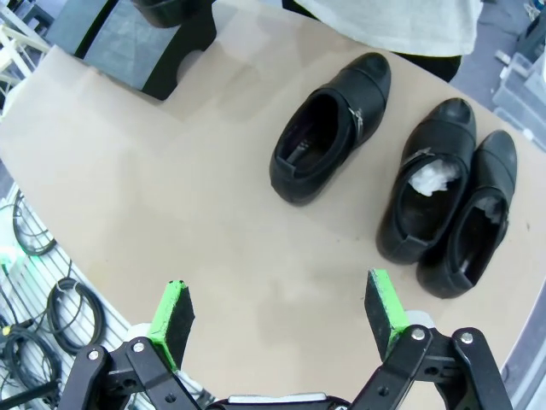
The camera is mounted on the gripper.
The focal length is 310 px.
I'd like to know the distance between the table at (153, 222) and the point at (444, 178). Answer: ~16.2 in
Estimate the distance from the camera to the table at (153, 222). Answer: ~17.4 in
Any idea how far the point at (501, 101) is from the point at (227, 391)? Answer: ~70.4 in
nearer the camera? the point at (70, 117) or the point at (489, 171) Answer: the point at (489, 171)
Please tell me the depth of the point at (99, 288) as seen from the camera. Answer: ~17.0 in
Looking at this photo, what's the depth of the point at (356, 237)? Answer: ~15.5 in
